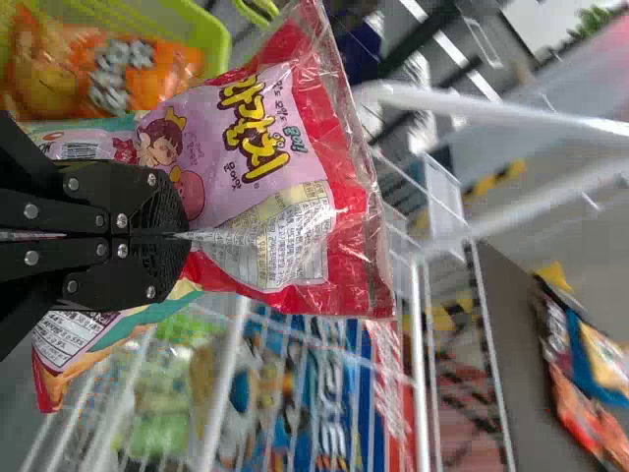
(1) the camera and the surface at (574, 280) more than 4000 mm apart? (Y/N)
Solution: N
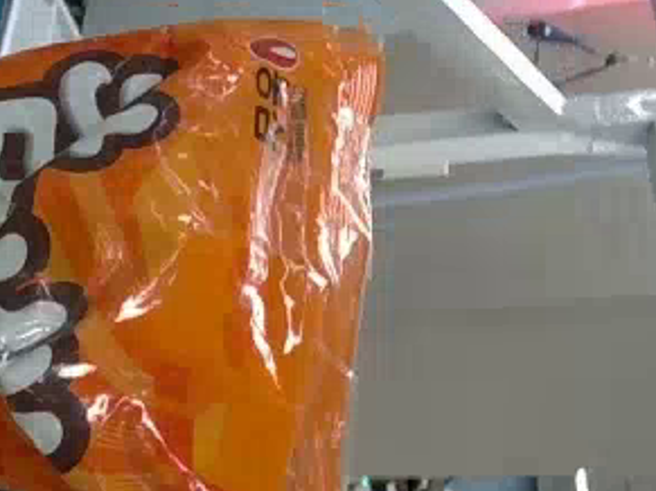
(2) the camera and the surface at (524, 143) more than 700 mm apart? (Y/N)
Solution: N
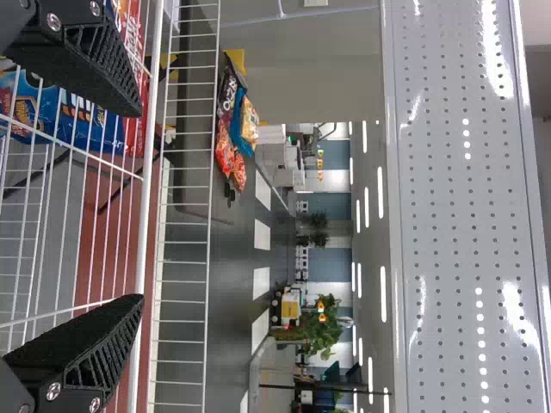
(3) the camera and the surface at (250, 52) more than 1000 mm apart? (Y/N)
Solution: Y
